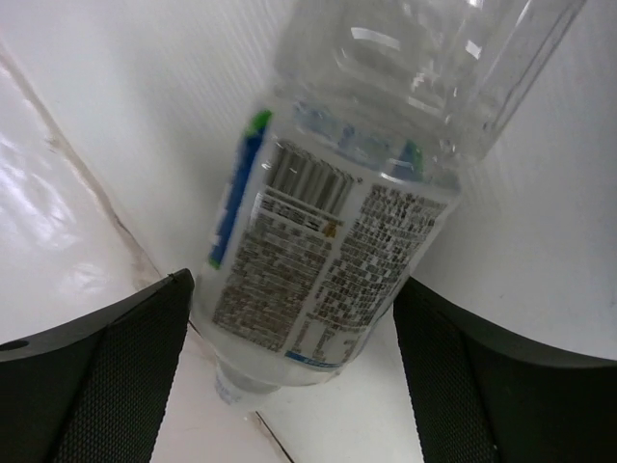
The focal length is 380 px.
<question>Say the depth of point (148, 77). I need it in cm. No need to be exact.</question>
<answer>15 centimetres</answer>
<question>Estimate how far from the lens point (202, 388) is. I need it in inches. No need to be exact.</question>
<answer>9 inches</answer>
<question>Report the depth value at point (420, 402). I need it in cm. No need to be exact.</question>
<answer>11 centimetres</answer>
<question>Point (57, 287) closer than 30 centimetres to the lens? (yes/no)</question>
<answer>yes</answer>
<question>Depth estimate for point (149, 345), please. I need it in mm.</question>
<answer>111 millimetres</answer>
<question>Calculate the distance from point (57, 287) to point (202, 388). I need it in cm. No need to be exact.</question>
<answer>10 centimetres</answer>
